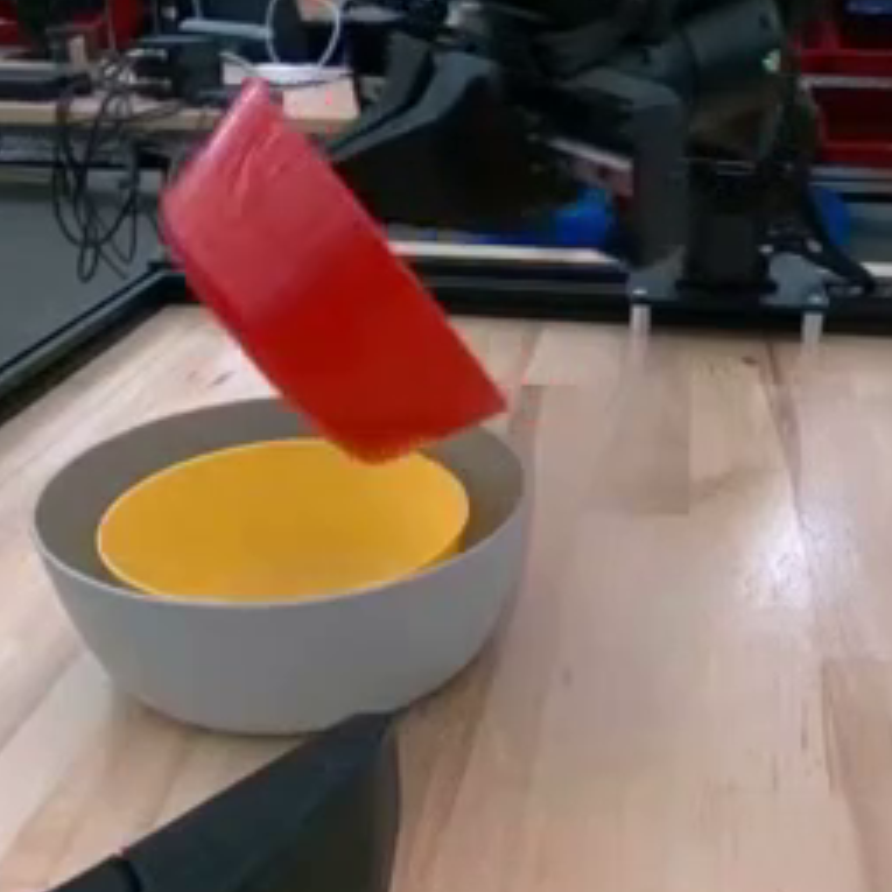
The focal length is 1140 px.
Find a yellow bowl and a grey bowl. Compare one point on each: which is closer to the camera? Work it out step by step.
Yellow bowl: pixel (288, 515), depth ≈ 41.0 cm
Grey bowl: pixel (281, 620), depth ≈ 31.3 cm
Depths: 31.3 < 41.0
Answer: grey bowl
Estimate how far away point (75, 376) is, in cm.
61.6
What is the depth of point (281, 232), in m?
0.278
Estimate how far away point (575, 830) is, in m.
0.317
